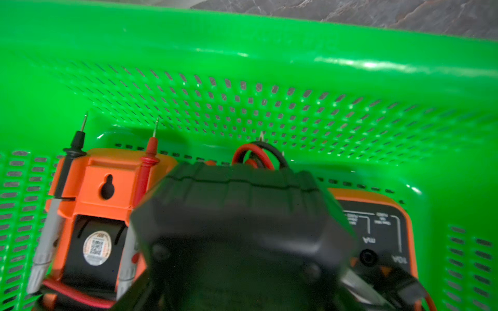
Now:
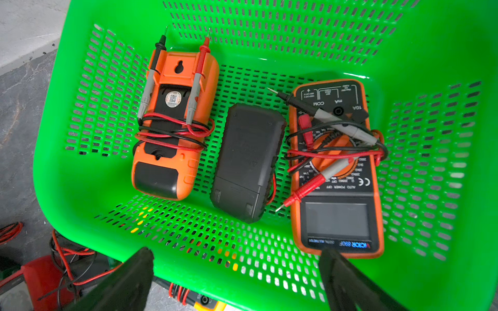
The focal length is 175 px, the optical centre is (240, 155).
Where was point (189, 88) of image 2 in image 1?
[126, 224]
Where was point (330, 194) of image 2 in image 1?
out of view
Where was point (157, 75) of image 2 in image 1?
[66, 206]
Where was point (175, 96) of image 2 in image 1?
[101, 242]
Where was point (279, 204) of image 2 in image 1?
out of view
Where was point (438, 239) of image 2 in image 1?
out of view
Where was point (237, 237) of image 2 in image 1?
out of view
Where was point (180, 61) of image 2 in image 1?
[110, 177]
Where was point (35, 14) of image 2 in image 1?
out of view
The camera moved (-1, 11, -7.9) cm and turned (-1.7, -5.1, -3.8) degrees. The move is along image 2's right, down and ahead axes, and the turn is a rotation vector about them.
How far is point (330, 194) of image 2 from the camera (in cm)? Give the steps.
In image 1: out of view, so can't triangulate
Estimated depth ≈ 17.3 cm
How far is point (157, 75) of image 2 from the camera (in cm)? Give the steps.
In image 1: (66, 206)
Lens distortion: small, but non-square pixels can throw off triangulation
Estimated depth ≈ 20.9 cm
